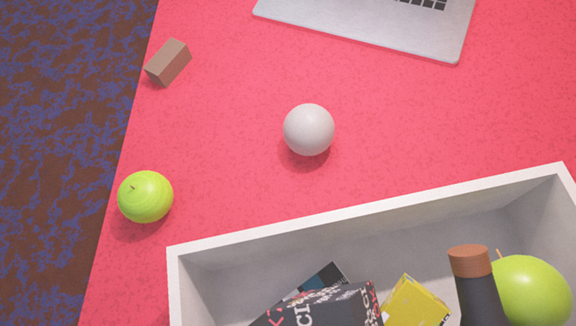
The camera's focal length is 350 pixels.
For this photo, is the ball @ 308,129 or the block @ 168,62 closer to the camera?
The ball, by the look of it.
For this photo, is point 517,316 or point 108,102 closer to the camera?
Point 517,316, by the look of it.
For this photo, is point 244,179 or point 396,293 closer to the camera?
Point 396,293, by the look of it.
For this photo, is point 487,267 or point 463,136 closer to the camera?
Point 487,267, by the look of it.
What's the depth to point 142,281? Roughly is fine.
Roughly 46 cm.
